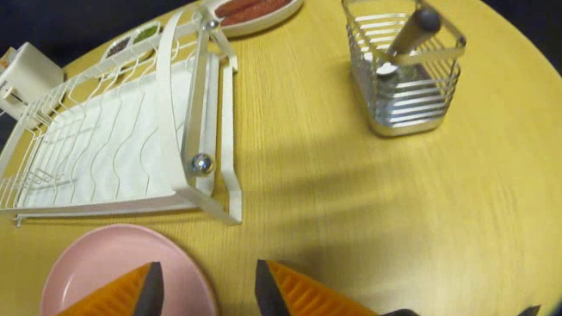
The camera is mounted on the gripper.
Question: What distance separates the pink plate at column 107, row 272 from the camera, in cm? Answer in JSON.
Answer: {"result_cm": 21.6}

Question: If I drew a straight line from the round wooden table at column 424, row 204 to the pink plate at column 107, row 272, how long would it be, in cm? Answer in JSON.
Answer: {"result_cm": 29.3}

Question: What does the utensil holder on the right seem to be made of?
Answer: It seems to be made of shiny metal.

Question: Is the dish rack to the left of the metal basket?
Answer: Yes, the dish rack is to the left of the metal basket.

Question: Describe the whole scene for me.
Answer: A yellowish wood-look table with a curved edge holds a white dish rack on the left and a metal basket with a dark-handled utensil in it on the right. A pink plate sits in front of the rack, and a white dish with something reddish in it is near the far edge. Orange and black gripper fingers reach in from the bottom of the picture.

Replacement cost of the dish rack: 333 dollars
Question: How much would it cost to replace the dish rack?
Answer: Replacing the dish rack would cost 333 dollars.

